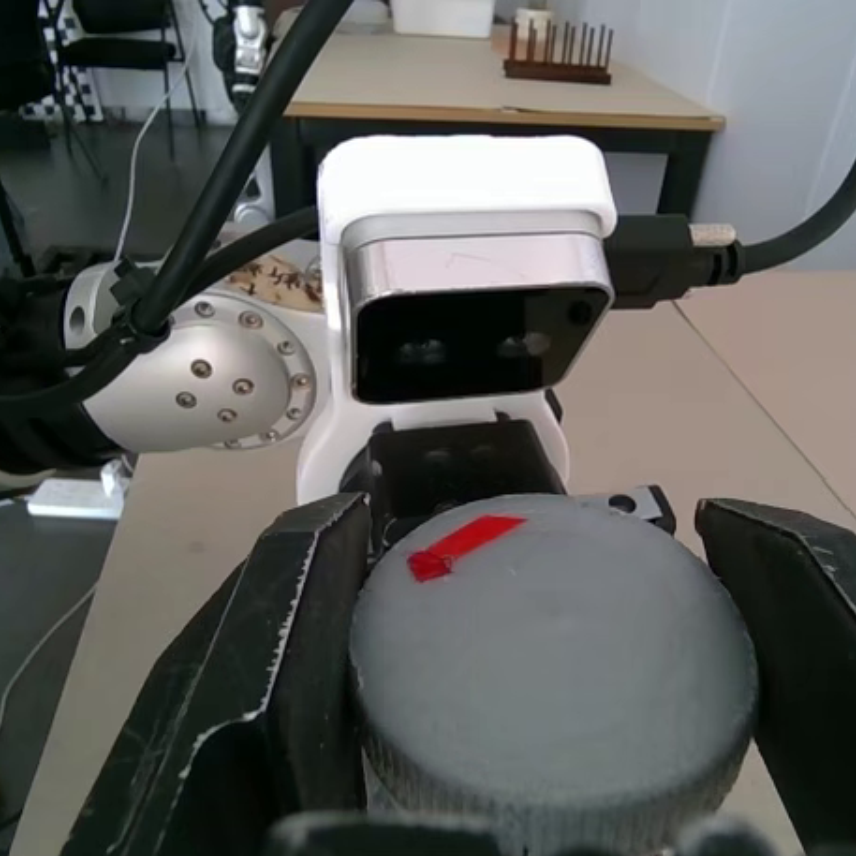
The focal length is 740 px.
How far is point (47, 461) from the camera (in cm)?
23.2
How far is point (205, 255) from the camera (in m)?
0.137
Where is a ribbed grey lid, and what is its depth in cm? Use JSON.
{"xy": [557, 688], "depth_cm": 7.5}
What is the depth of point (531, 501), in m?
0.100
